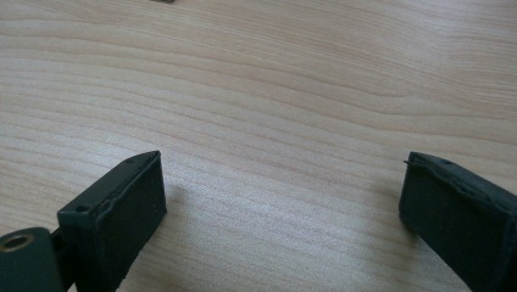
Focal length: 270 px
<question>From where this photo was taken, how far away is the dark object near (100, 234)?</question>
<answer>Roughly 2.5 inches from the viewpoint.</answer>
